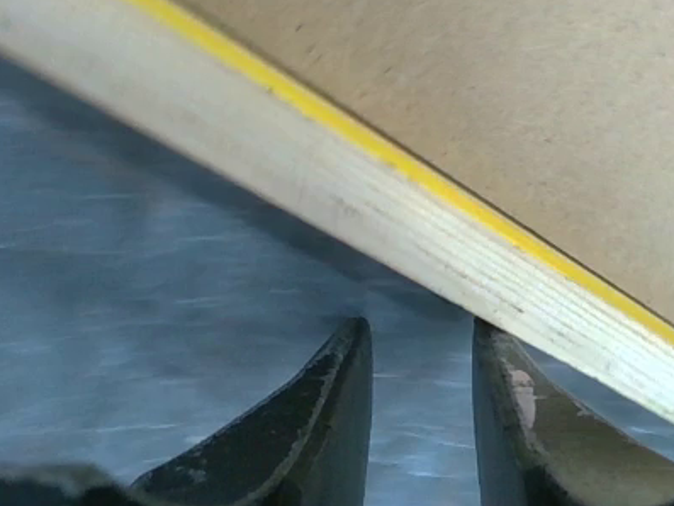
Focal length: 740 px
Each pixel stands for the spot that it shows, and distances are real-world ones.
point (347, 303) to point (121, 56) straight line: 7 centimeters.
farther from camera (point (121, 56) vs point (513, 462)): Point (121, 56).
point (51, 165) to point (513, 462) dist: 9 centimeters.
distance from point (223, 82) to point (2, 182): 5 centimeters.
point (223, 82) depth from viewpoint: 10 centimeters.
